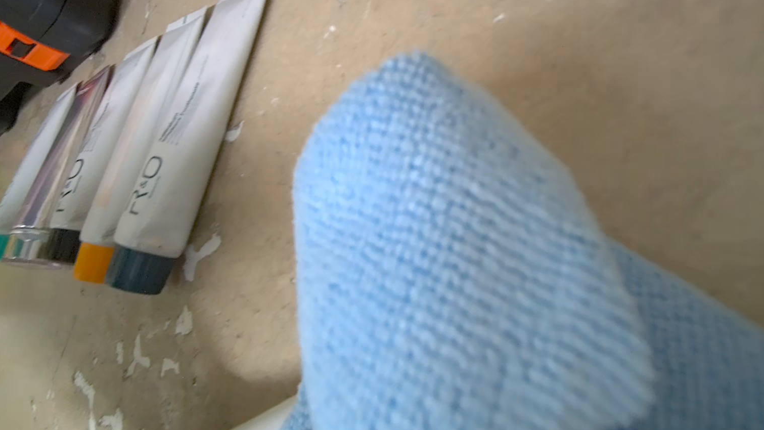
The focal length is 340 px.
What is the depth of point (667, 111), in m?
0.093
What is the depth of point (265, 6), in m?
0.199
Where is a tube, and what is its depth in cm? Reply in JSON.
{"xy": [155, 223], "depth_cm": 16.7}
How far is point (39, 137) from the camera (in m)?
0.313
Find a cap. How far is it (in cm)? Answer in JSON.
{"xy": [138, 271], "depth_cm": 16.6}
